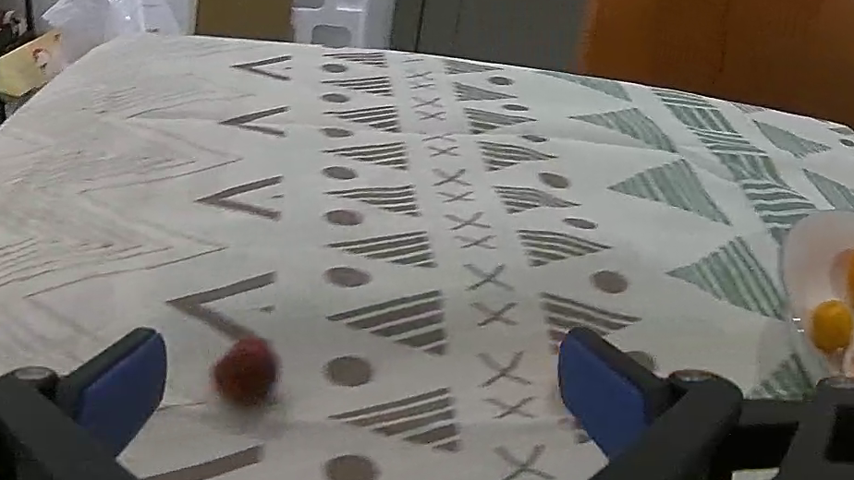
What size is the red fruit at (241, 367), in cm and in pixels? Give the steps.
Actual size ≈ 2.1 cm
Edges: (226, 353), (269, 392)
Size in the image = √((269 - 226)² + (392 - 353)²) = 58 px
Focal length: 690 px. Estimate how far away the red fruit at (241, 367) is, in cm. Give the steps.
Distance from the camera = focal length · actual size / size in the image = 690 · 2.1 / 58 = 25.0 cm
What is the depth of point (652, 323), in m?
0.29
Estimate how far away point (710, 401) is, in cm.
8.6
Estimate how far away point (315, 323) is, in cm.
27.2
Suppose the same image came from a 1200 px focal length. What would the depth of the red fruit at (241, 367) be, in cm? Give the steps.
Distance from the camera = focal length · actual size / size in the image = 1200 · 2.1 / 58 = 43.4 cm
